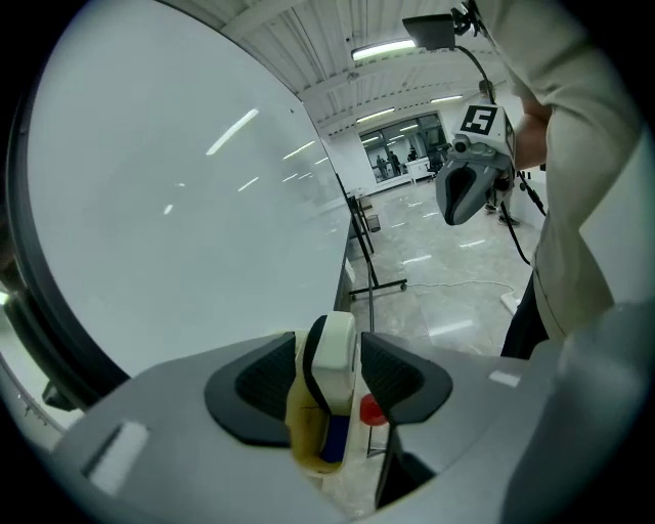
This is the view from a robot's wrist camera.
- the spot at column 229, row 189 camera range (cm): 17.3
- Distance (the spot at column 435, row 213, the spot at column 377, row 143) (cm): 330.8
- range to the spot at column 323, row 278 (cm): 36.2
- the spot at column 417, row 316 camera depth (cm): 105.8
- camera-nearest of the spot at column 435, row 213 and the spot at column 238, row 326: spot at column 238, row 326
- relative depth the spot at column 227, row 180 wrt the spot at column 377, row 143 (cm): -388.1
